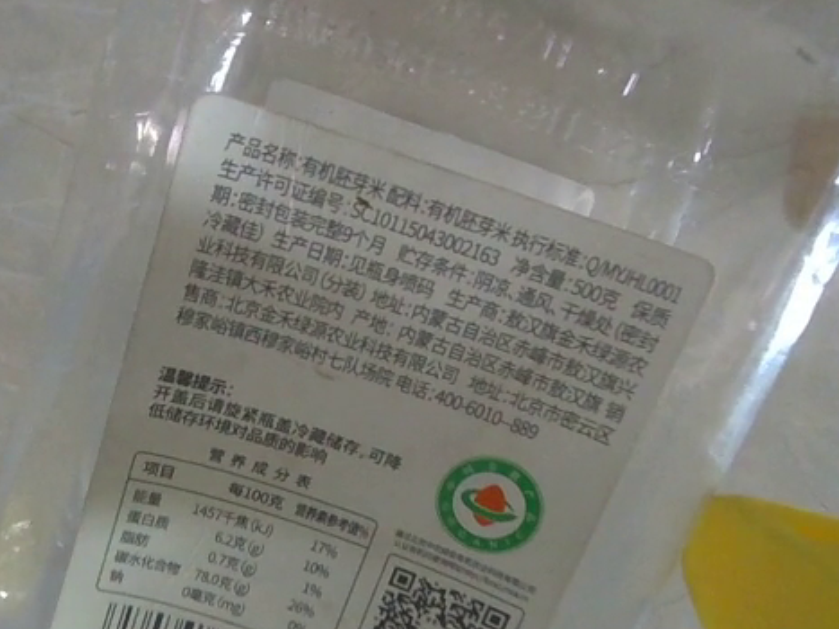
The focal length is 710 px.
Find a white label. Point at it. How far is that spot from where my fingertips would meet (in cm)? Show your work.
Where the fingertips would meet: at (329, 537), depth: about 9.3 cm
White label: at (248, 554), depth: about 8.9 cm
Ahead = object depth - fingertip depth = 8.9 - 9.3 = -0.4 cm
Right of the fingertips: about -1.0 cm
Down from the fingertips: about 0.1 cm
Straight-line distance = sqrt(ahead^2 + right^2 + down^2) = sqrt((-0.4)^2 + (-1.0)^2 + 0.1^2) = 1.1 cm
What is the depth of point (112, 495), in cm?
8.9
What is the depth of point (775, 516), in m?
0.081
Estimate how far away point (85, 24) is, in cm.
12.5
